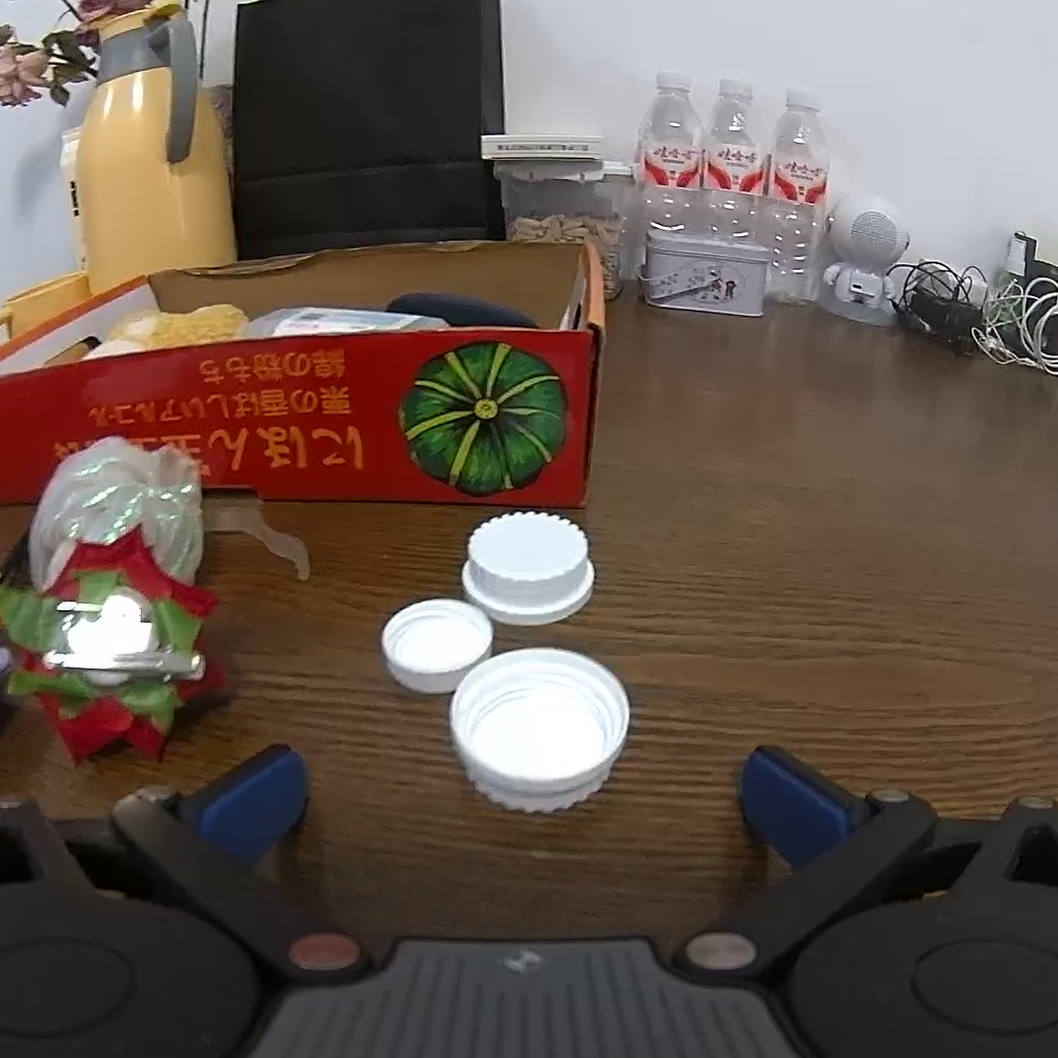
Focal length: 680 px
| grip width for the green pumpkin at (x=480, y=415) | 57 millimetres |
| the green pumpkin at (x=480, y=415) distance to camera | 231 millimetres |
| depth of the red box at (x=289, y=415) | 234 millimetres |
